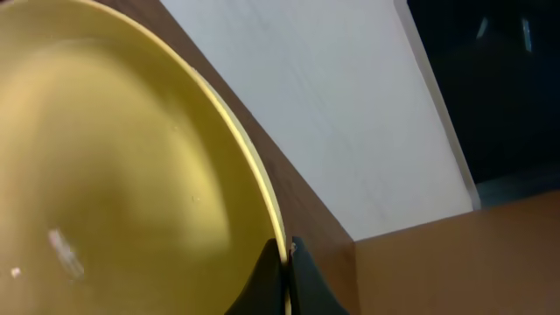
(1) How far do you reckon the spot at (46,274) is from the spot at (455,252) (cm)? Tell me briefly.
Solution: approx 84.3 centimeters
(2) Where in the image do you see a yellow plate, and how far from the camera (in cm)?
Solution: (122,166), 12.7 centimeters
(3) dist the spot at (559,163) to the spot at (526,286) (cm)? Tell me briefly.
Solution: roughly 31.9 centimeters
